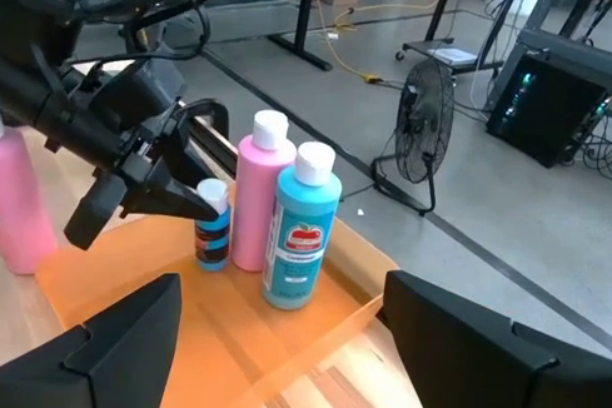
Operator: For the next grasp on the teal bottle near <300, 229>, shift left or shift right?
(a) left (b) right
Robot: b
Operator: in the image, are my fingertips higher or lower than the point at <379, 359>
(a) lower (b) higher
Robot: b
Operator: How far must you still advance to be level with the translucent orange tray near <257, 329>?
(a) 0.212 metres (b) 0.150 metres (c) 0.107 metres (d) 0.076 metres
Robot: a
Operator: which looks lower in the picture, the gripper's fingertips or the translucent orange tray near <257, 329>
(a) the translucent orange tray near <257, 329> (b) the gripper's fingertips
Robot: a
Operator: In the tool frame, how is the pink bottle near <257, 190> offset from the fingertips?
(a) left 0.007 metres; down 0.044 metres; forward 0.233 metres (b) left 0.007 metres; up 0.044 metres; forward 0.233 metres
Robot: a
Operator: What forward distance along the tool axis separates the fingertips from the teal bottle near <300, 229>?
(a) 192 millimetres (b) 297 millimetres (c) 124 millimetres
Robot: a
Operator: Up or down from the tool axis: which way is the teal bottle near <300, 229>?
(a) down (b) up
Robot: a
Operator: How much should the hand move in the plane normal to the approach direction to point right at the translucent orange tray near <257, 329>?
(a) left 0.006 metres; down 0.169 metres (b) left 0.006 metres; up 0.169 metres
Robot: a
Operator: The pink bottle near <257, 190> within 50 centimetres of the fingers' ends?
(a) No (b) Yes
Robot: b
